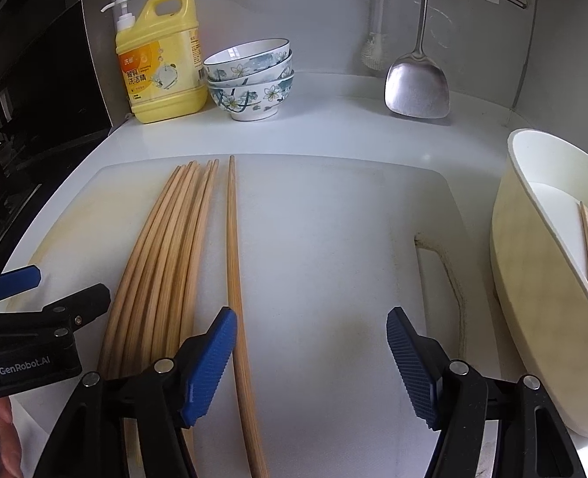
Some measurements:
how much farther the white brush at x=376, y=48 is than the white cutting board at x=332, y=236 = 14.7 cm
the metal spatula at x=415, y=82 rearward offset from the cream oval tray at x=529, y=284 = 19.3 cm
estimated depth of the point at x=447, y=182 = 22.6 cm
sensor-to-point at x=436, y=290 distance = 14.1 cm
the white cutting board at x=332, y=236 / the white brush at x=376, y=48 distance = 33.7 cm
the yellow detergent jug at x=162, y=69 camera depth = 31.1 cm
